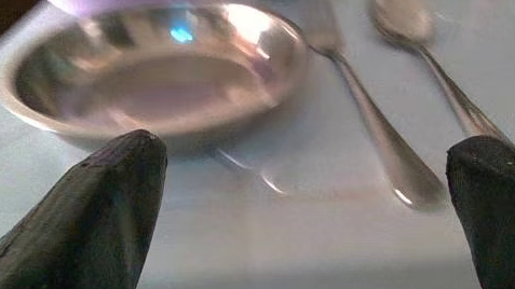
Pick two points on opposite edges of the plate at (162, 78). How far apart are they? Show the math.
Actual span: about 13.0 cm
Endpoints: (4, 105), (306, 55)
Span in pixels = sqrt((306 - 4)^2 + (105 - 55)^2) = 306 px
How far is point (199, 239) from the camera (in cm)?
14.8
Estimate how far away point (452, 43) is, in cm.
27.9
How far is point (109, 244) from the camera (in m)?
0.07
